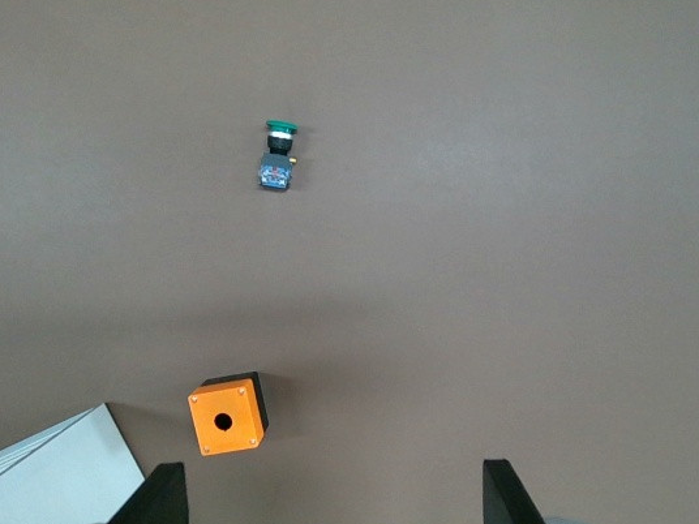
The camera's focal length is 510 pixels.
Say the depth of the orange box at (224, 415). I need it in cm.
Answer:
Roughly 62.0 centimetres.
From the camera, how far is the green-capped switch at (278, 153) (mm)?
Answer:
624 millimetres, roughly.
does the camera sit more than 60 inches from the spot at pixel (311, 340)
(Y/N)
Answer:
N
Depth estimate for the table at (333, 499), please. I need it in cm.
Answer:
It's roughly 67.8 centimetres from the lens.
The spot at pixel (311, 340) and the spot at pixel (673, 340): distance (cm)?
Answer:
That's roughly 47.0 centimetres.
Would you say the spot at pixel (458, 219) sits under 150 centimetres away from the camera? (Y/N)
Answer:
Y
